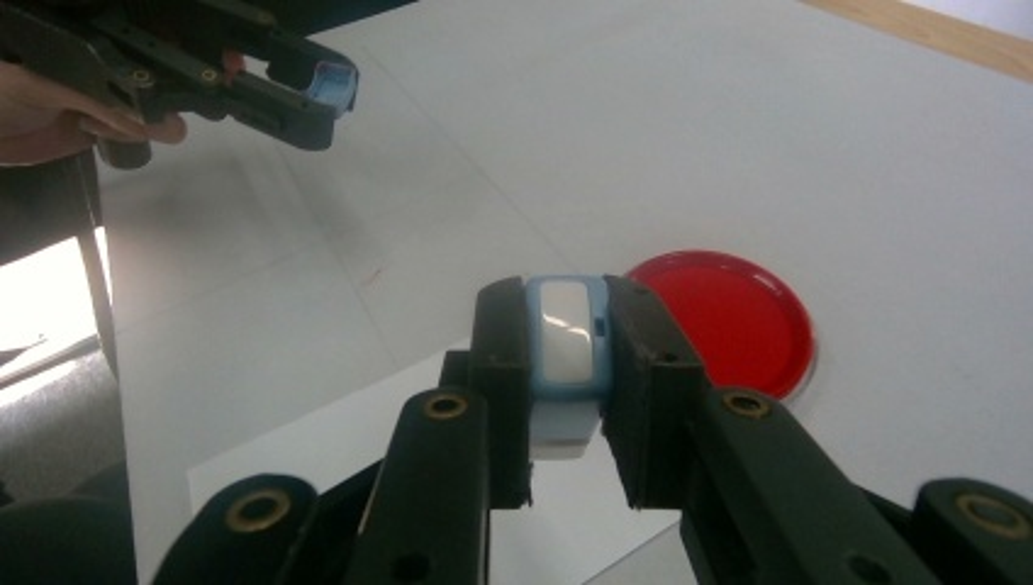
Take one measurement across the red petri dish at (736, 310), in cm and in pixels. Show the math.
Physical size ≈ 7.0 cm
Edges: (686, 252), (793, 388)
Apparent size = √((793 − 686)² + (388 − 252)²) = 173 px
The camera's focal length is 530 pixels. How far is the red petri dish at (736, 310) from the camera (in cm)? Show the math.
Depth = focal length × physical size / apparent size = 530 × 7.0 / 173 = 21.4 cm
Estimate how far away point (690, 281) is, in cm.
22.0
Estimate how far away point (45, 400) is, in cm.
112.4
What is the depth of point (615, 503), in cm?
17.9
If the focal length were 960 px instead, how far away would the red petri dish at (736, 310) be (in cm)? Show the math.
Depth = focal length × physical size / apparent size = 960 × 7.0 / 173 = 38.8 cm
